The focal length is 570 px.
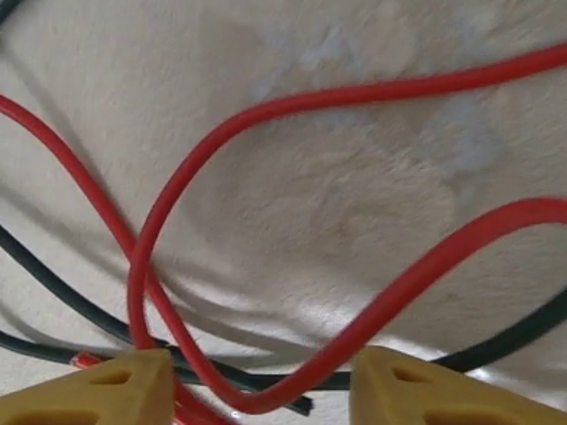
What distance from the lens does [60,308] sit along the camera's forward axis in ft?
0.428

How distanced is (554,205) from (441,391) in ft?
0.109

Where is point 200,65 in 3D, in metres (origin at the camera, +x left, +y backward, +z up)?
(0.015, -0.100, 0.026)

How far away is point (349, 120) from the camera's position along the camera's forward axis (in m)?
0.095

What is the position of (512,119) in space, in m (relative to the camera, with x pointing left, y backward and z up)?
(-0.035, -0.087, 0.014)

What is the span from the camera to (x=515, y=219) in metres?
0.090

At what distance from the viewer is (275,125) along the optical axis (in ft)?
0.325

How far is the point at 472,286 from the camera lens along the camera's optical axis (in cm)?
9.8

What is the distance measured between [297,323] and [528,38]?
64mm

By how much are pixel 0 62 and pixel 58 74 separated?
0.015 metres

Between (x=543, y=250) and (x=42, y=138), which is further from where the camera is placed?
(x=42, y=138)

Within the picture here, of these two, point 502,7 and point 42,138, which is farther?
point 42,138

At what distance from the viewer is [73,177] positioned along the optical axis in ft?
0.375

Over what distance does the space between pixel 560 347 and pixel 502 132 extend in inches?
1.47

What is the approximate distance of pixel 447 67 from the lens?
0.285 feet

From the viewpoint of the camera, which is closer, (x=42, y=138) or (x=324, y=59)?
(x=324, y=59)

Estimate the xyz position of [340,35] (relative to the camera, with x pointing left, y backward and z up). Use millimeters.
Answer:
(-9, -90, 29)

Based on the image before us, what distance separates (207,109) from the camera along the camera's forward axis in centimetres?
10.2

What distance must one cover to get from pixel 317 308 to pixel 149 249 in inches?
1.36

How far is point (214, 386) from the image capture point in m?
0.115

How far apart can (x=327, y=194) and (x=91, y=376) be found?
0.048 m
